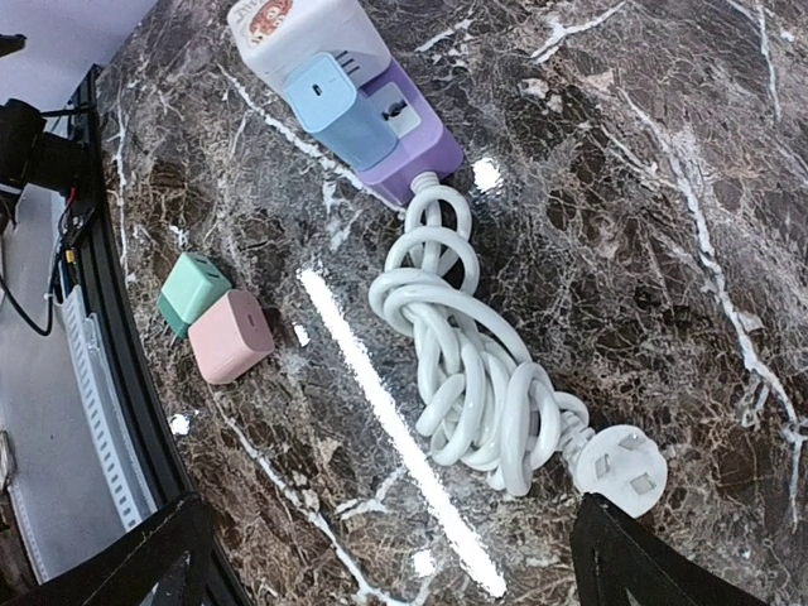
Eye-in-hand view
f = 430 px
Self-check: in my camera frame, up or down to aim at the white plug seen at (279, 34)?
up
Gripper needs to go left or right to reach the white plug seen at (279, 34)?
left
Is the teal plug seen at (195, 284) positioned less than 10 cm from the arm's fingertips?
Nope.
How much reach is still needed along the approach axis to get level with the white plug seen at (279, 34) (centimetres)? Leave out the unit.
12.8
